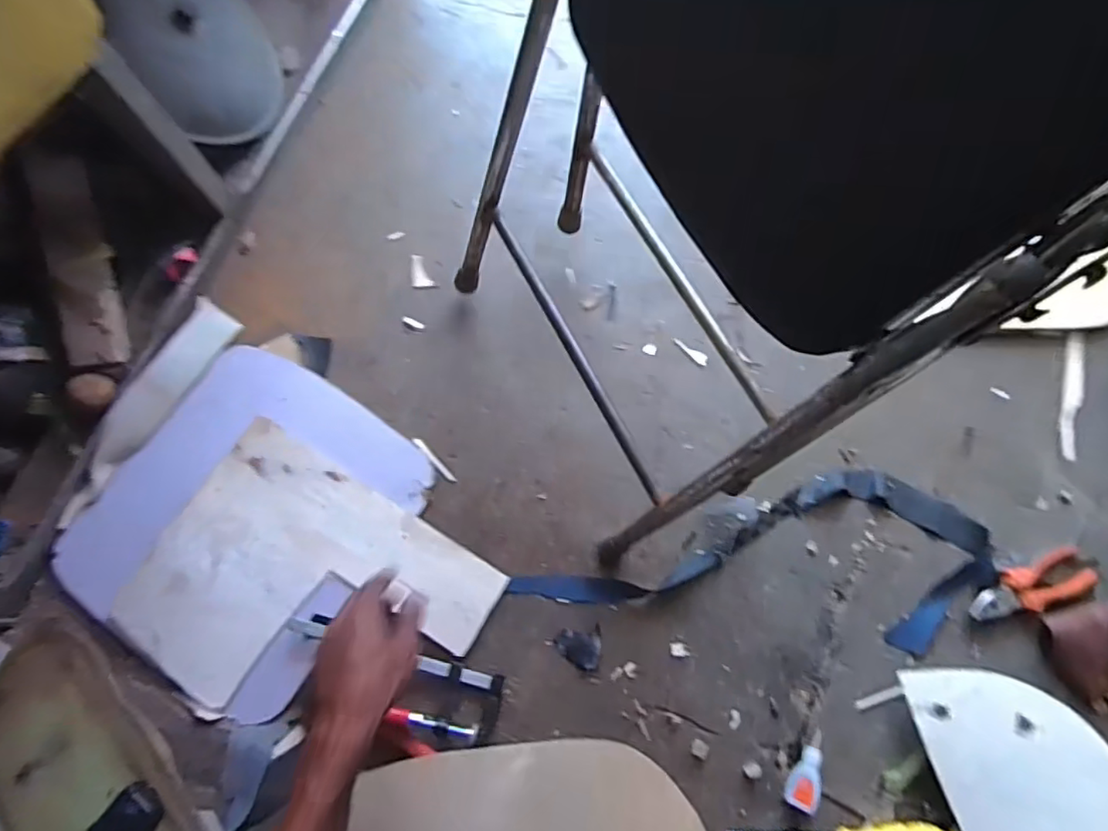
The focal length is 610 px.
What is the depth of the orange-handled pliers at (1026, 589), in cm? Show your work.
Edge pixels: (969, 609), (1097, 566)
True size parallel to the image plane ≈ 15.7 cm
Size in the image = √((1097 − 969)² + (609 − 566)²) = 135 px
Depth = focal length × true size / size in the image = 610 × 15.7 / 135 = 70.9 cm
